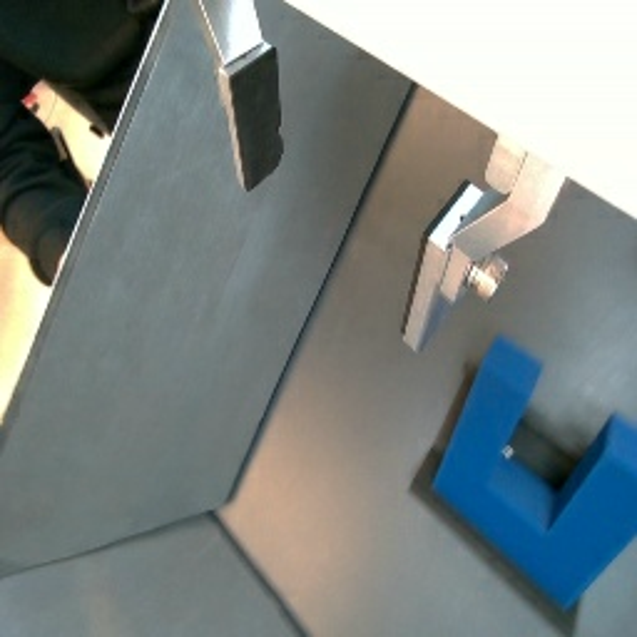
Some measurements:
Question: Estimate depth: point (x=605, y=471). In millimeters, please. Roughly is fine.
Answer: 207 mm.

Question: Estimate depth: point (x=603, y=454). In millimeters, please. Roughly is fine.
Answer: 206 mm.

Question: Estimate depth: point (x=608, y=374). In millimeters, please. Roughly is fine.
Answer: 284 mm.

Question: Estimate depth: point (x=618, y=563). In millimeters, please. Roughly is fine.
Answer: 268 mm.

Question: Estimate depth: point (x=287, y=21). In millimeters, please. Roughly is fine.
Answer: 341 mm.

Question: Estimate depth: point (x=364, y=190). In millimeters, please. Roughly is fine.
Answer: 386 mm.

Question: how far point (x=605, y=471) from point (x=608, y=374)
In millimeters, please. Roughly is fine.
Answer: 103 mm.

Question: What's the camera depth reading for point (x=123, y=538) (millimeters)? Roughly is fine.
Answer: 379 mm.

